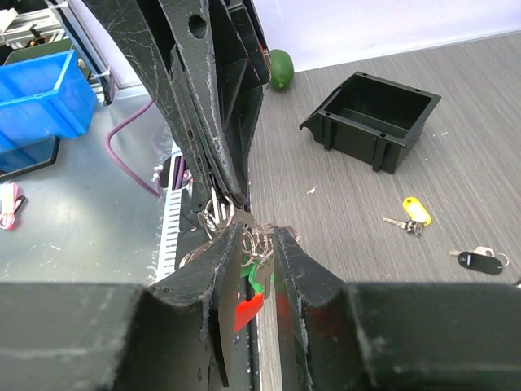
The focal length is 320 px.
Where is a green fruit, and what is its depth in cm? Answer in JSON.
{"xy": [278, 67], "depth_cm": 61.8}
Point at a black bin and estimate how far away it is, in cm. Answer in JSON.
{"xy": [370, 118], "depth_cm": 56.8}
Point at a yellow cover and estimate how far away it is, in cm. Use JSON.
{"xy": [415, 213], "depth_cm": 44.5}
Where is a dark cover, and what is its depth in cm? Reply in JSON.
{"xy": [478, 261], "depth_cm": 39.4}
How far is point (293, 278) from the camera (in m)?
0.086
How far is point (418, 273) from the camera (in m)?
0.401
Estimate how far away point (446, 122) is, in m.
0.538
